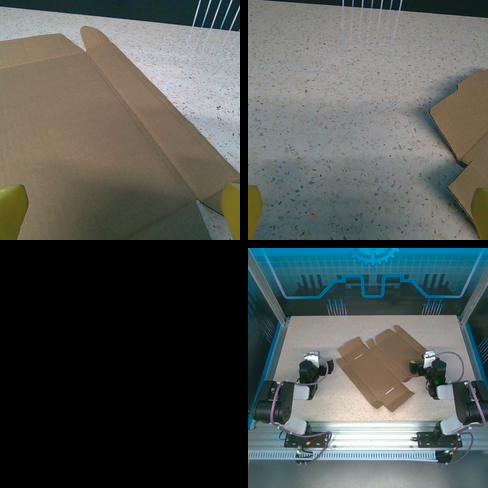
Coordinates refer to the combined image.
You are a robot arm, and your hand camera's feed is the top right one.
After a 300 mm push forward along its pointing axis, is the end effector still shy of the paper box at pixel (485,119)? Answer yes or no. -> no
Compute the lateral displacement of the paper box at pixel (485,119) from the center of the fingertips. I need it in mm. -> 133 mm right
